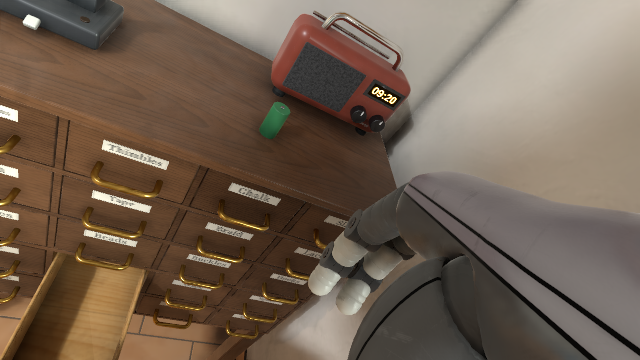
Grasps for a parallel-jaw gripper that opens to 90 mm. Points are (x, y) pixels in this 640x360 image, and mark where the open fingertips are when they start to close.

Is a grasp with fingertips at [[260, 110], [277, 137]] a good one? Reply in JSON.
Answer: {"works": true}

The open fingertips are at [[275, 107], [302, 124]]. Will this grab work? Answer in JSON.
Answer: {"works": false, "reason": "misses"}

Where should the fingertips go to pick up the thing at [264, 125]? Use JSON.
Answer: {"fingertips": [[257, 114], [287, 133]]}

